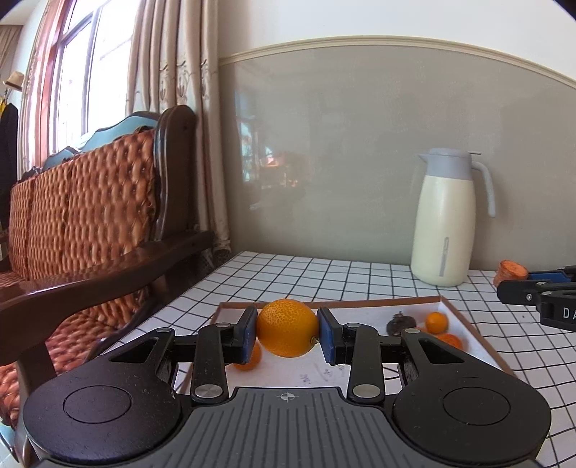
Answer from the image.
Seen from the camera, of the surface at (x=320, y=268) and the surface at (x=276, y=360) the further one is the surface at (x=320, y=268).
In this photo, of the surface at (x=490, y=399) and the surface at (x=363, y=203), the more distant one is the surface at (x=363, y=203).
The surface at (x=108, y=214) is farther from the camera than the surface at (x=260, y=434) by 56.0 centimetres.
By my estimate, the surface at (x=157, y=248) is 52.4 centimetres from the camera.
Going straight from the surface at (x=260, y=434) to the surface at (x=490, y=399) covers 5.8 centimetres.
